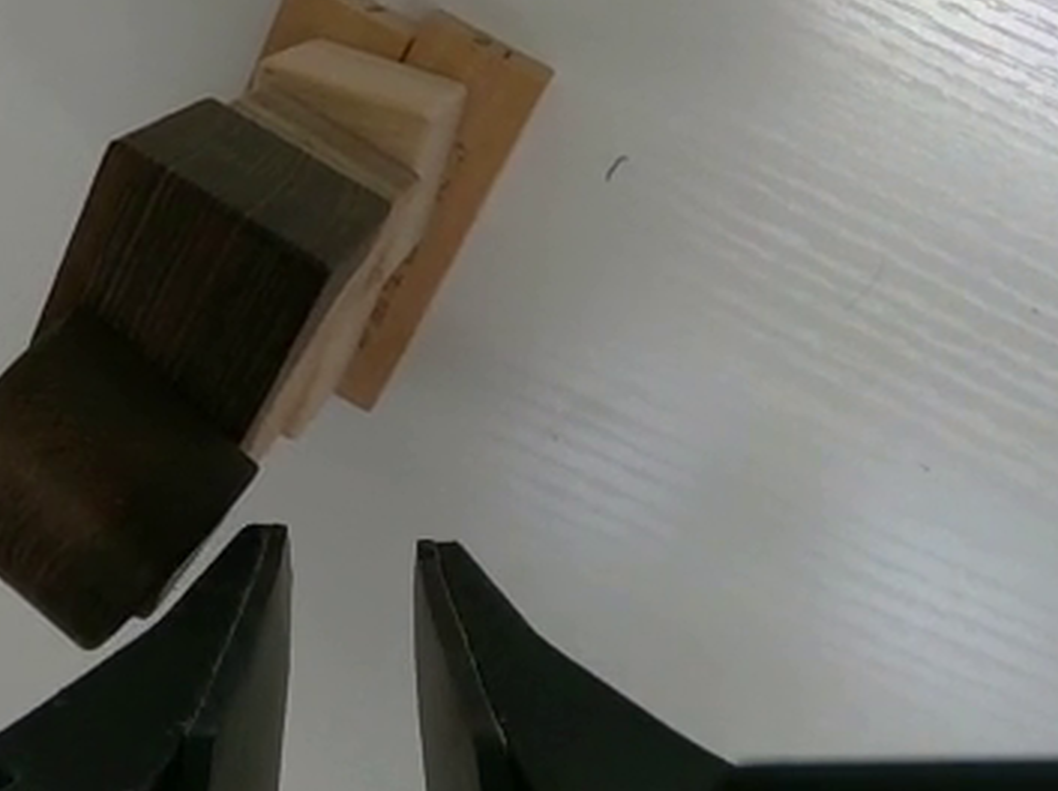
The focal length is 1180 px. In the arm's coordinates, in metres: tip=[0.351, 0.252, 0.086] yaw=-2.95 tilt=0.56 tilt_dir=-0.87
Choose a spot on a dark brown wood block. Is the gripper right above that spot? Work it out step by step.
Dark brown wood block: pixel (85, 483)
Where the gripper would land: (488, 318)
Gap right in the image ~ -0.026 m
Gap up in the image ~ 0.014 m (as if seen from straight overhead; perspective puts the point's pixel below the landing spot)
Image right, in the arm's axes = (cos(yaw), sin(yaw)) = (cos(-2.95), sin(-2.95)) = (-0.982, -0.190)
Image up, in the arm's axes = (-sin(yaw), cos(yaw)) = (0.190, -0.982)
Move = gap right * image right + gap up * image up = -0.026 * (-0.982, -0.190) + 0.014 * (0.190, -0.982) = (0.028, -0.009) m
Target = tip + move = (0.351, 0.252) + (0.028, -0.009) = (0.379, 0.243) m
Length of the move = sqrt(0.028**2 + (-0.009)**2) = 0.029 m
Lined up (within 0.02 m)? 0.029 >= 0.02, so no
